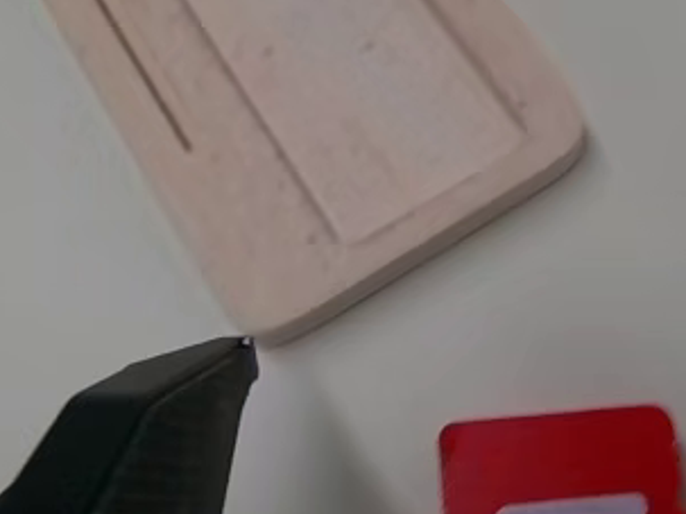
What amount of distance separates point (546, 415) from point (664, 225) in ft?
0.115

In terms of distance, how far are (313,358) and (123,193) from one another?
0.038 meters

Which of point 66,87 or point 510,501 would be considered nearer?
point 510,501

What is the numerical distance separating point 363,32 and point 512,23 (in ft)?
0.077

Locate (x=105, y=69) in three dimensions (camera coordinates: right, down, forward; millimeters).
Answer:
(-36, -29, 145)

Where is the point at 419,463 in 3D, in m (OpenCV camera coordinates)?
(0.010, 0.027, 0.115)

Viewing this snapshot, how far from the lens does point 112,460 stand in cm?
7.0

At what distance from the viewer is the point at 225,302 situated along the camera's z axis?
5.02 inches

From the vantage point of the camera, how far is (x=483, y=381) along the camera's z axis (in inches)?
4.67

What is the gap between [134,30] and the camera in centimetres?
14.8

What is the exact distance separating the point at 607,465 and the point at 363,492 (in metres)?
0.031

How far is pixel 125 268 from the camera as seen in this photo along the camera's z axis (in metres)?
0.131

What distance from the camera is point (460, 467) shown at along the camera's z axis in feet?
0.351

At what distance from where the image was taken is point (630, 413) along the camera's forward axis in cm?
10.6

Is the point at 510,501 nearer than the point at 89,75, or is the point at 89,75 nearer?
the point at 510,501

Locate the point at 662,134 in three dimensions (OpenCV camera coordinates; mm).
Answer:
(47, -18, 128)

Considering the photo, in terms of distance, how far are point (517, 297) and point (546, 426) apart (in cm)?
2.2

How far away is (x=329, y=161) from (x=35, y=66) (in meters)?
0.049

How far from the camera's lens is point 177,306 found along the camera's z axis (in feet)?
0.420

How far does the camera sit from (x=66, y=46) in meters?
0.148
